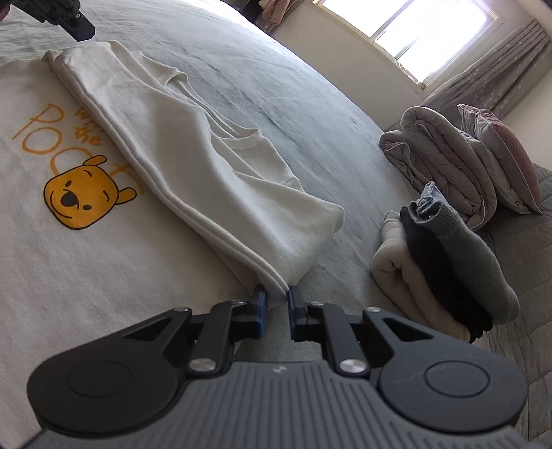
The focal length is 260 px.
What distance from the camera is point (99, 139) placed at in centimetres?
15.3

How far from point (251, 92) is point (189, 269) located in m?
0.371

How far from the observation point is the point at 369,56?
1.864 metres

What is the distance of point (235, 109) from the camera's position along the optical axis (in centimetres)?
32.9

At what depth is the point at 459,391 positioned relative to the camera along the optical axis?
0.038m

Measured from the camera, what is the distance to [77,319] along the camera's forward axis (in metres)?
0.089

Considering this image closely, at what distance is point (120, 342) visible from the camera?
0.058m

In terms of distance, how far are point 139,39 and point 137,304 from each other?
433 millimetres

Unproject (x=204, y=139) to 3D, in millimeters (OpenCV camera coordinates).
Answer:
(-59, -72, 192)

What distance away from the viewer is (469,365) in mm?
45

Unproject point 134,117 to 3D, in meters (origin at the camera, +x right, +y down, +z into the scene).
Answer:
(-0.122, -0.095, 0.179)

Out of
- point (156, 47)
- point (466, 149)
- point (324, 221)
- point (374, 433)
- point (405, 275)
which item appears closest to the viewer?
point (374, 433)

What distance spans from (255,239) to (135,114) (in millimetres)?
155

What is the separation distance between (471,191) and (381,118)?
1647 mm

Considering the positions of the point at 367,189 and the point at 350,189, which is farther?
the point at 367,189

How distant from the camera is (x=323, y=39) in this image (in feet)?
6.365

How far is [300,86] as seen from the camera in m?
0.681

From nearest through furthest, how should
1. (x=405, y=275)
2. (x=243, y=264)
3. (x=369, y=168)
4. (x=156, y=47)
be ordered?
(x=243, y=264), (x=405, y=275), (x=156, y=47), (x=369, y=168)

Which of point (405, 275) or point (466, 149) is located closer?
point (405, 275)

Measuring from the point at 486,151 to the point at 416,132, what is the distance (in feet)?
0.907

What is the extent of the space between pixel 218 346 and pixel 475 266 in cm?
26.9

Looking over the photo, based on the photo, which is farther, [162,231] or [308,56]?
[308,56]

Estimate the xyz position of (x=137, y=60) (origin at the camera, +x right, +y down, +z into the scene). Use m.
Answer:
(-0.181, -0.217, 0.240)
